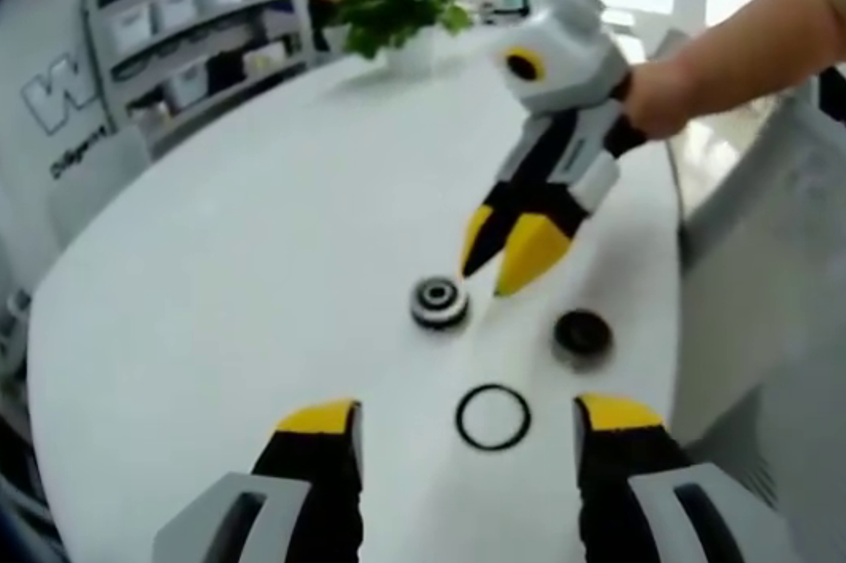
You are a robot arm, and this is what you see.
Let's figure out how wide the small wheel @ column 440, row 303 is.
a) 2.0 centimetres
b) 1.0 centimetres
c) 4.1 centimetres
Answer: c
